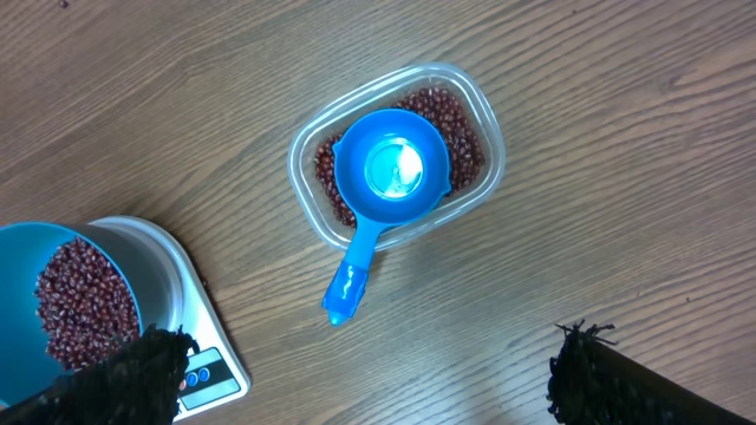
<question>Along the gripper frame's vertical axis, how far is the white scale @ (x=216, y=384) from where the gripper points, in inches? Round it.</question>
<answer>down 10</answer>
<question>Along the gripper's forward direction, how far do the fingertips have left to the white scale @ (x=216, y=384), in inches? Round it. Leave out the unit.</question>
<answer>8</answer>
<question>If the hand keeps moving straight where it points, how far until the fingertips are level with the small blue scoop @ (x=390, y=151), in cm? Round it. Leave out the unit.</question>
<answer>23</answer>
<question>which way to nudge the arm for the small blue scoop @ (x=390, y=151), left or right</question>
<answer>right</answer>
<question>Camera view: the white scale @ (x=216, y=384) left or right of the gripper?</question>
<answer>left</answer>
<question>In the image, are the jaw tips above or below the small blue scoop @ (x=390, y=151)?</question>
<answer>below</answer>
